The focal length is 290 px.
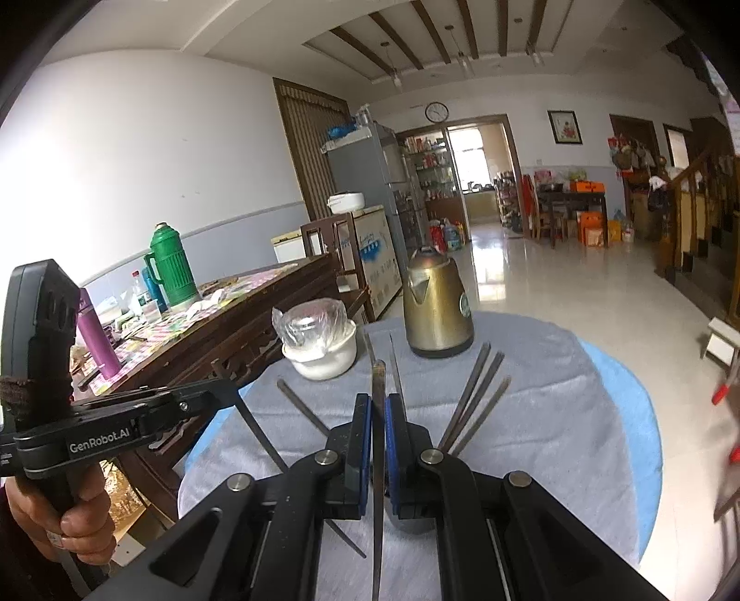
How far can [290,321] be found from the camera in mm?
600

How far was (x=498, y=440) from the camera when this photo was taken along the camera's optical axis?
37.3 centimetres

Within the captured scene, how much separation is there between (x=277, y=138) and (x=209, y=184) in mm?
978

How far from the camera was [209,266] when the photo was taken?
160.6 cm

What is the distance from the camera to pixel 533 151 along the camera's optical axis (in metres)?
3.239

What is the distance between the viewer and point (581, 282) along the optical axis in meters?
2.108

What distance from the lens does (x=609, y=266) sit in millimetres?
2268

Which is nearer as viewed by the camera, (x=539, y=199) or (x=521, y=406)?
(x=521, y=406)

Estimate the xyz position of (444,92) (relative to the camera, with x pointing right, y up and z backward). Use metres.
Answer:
(1.094, 3.688, -3.248)

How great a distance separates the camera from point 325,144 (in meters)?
2.706

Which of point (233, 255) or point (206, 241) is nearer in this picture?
point (206, 241)

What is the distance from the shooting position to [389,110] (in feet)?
12.154

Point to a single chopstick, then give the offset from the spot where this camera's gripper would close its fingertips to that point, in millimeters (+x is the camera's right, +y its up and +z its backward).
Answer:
(378,444), offset (1, -14, 15)

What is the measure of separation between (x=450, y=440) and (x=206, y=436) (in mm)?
545

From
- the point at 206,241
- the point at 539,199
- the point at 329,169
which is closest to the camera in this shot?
the point at 206,241

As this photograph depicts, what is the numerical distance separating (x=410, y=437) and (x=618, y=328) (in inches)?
81.89

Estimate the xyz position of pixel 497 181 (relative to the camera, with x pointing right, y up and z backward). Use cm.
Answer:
(206.6, 244.1, -402.4)

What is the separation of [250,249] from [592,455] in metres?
2.196
